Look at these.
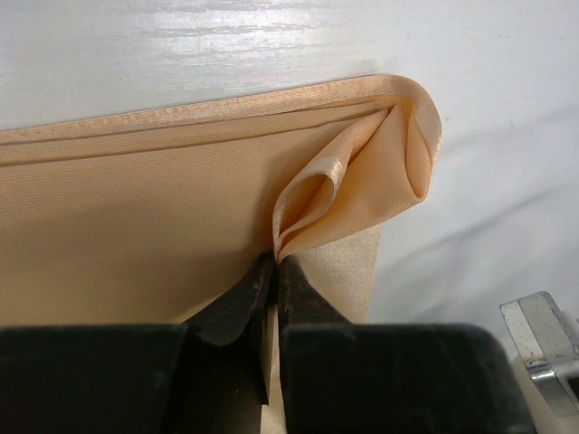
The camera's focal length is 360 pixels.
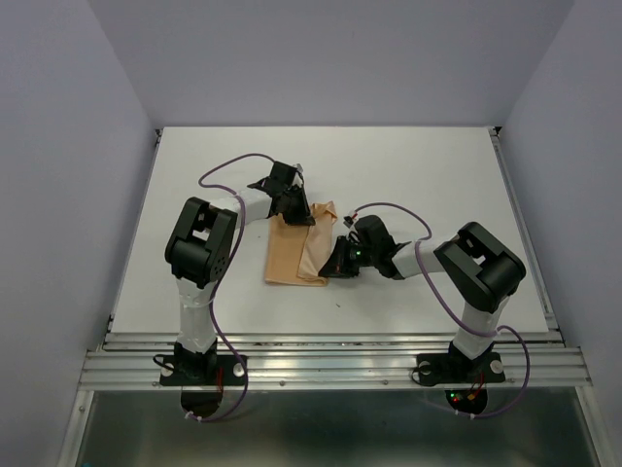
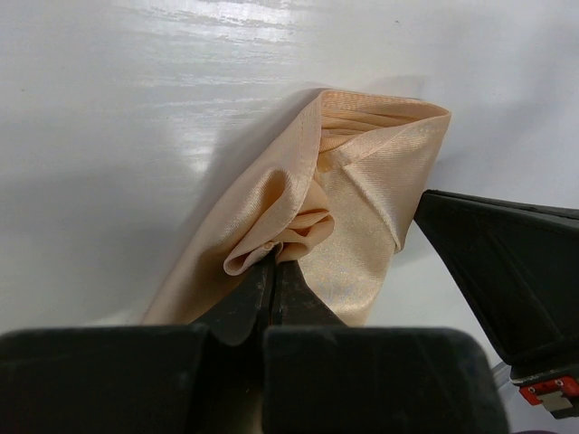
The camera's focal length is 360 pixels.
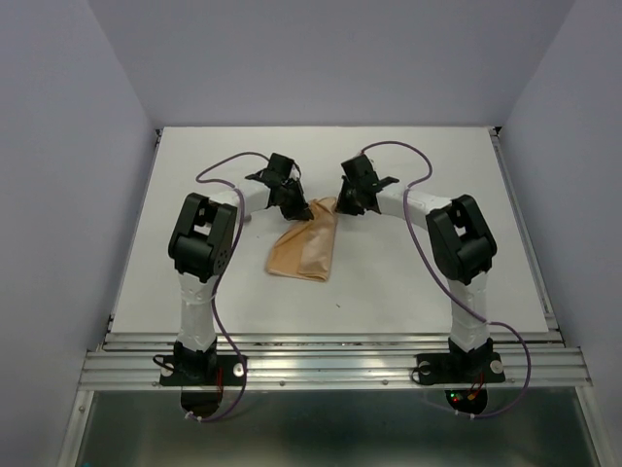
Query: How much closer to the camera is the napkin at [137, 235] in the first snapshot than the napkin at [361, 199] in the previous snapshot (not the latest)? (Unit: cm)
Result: 3.9 centimeters
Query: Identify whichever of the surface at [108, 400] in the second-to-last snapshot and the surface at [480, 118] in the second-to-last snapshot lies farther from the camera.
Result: the surface at [480, 118] in the second-to-last snapshot
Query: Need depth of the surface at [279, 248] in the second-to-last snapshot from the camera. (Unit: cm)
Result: 13.2 centimeters
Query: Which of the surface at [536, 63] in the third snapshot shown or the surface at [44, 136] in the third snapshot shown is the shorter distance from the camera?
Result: the surface at [44, 136] in the third snapshot shown
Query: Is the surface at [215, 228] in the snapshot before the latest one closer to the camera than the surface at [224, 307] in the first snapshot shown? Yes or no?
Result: no
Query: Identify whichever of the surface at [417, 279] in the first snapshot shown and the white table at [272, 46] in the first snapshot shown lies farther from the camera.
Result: the surface at [417, 279] in the first snapshot shown
